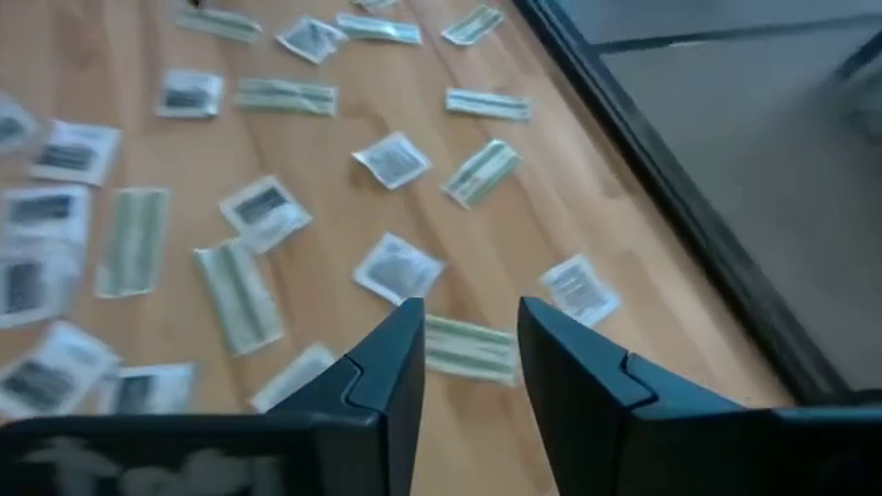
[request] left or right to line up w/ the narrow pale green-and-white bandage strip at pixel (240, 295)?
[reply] left
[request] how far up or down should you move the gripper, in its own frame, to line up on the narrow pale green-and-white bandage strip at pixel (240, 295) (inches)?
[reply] 3.6 down
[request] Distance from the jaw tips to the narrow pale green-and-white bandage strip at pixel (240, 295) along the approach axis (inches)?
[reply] 7.6
